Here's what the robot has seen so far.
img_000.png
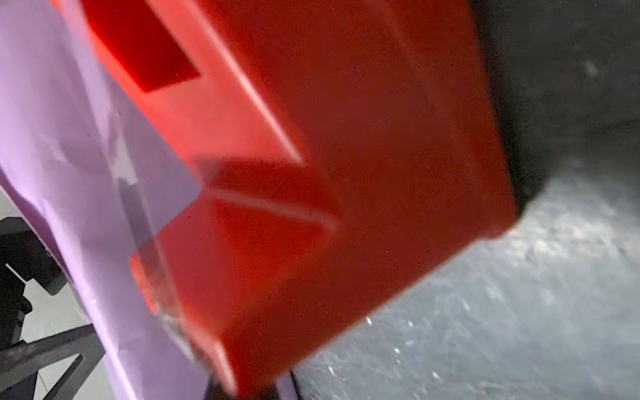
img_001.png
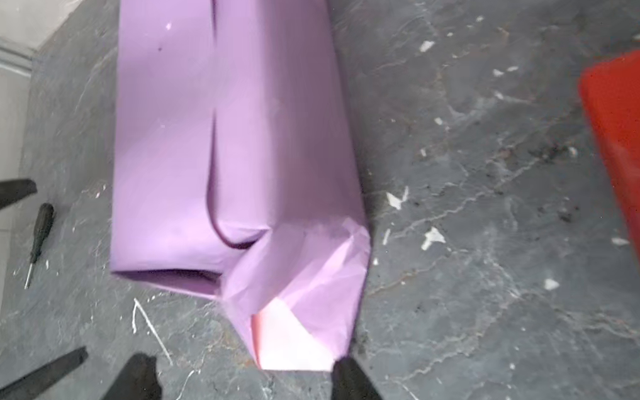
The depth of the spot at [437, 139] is 21.6 cm.
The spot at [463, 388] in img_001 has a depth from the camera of 20.3 cm.
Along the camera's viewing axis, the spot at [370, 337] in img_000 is 16.6 cm out.
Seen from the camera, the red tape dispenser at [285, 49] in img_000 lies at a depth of 5.7 cm.
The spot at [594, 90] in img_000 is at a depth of 7.6 cm.
